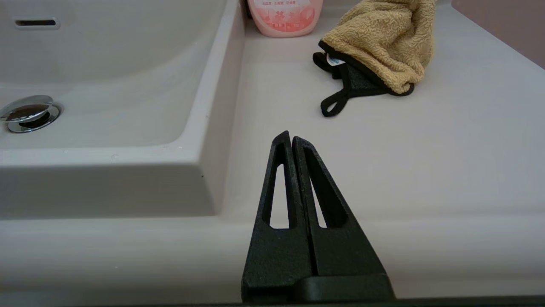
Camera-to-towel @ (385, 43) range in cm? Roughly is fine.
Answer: 30 centimetres
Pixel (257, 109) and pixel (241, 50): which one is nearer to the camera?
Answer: pixel (257, 109)
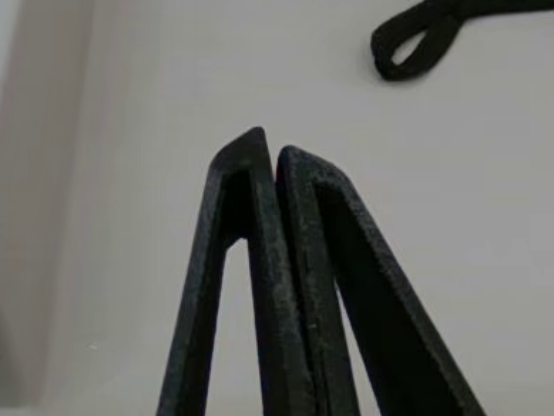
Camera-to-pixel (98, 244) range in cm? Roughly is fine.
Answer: 24 centimetres
